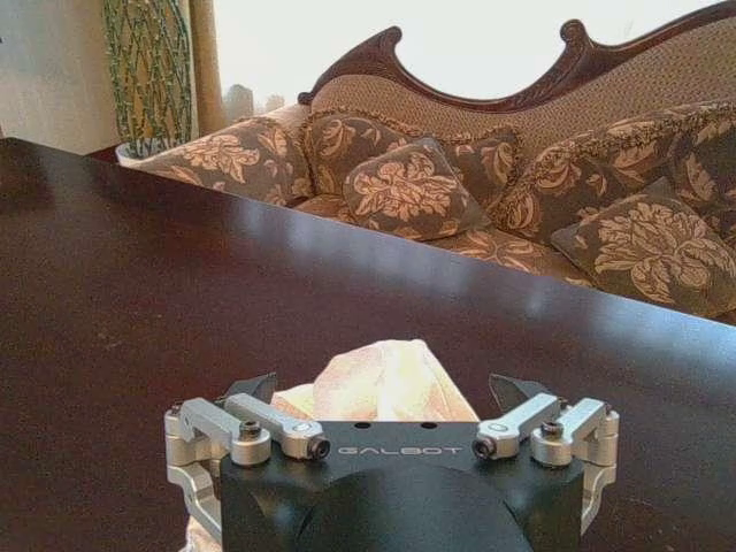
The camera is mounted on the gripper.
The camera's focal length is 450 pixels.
1. The surface at (123, 48) further away than the surface at (327, 61)? Answer yes or no.
No.
2. What's the distance from my viewpoint to the surface at (589, 60)? [metres] Leave out the unit.
1.34
3. Please report the distance between the lens and the surface at (644, 179). [metres] Leave out the unit.
1.18
4. Depth to the surface at (560, 82), please. [metres] Leave out the unit.
1.39
